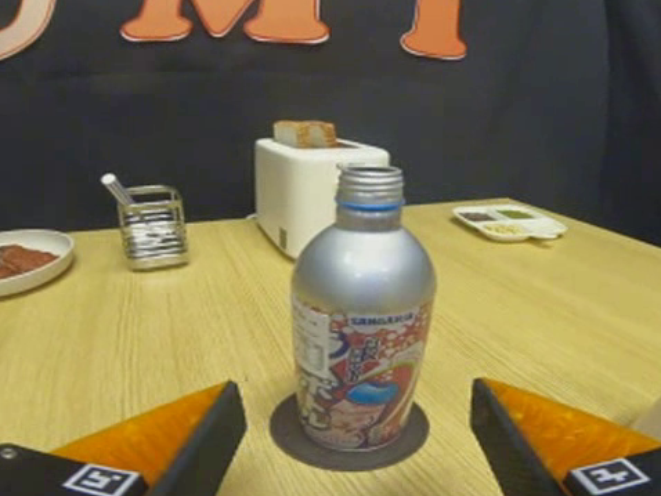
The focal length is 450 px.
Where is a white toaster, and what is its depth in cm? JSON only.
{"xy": [306, 187], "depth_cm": 43.7}
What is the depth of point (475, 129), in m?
0.730
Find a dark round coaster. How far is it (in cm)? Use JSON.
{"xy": [347, 462], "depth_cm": 20.0}
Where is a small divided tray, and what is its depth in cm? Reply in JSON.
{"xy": [508, 224], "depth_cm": 58.1}
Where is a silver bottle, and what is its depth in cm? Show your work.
Location: (362, 314)
Endpoints: (292, 307), (432, 307)
Size in pixels = 432 - 292 = 140 px
Real size ~ 5.7 cm
Depth = focal length * real size / size in pixels = 450 * 5.7 / 140 = 18.3 cm
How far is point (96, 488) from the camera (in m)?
0.071
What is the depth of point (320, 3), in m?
0.584
